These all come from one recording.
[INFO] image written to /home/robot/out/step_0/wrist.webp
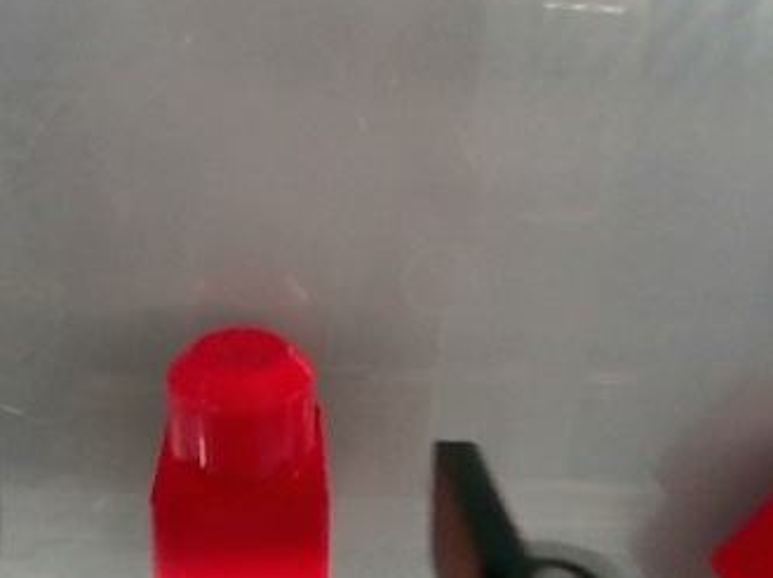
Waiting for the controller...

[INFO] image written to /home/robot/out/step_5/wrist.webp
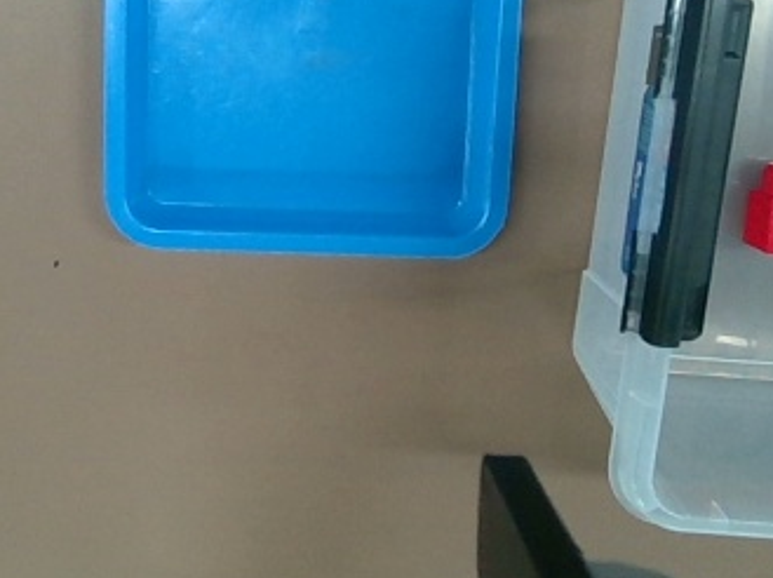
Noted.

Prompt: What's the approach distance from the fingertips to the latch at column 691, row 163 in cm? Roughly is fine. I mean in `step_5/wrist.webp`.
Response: 28

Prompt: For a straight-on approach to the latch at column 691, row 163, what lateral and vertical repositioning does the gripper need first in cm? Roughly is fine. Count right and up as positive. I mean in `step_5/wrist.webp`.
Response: +22, +4

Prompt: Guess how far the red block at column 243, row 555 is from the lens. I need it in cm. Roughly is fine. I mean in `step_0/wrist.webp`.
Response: 15

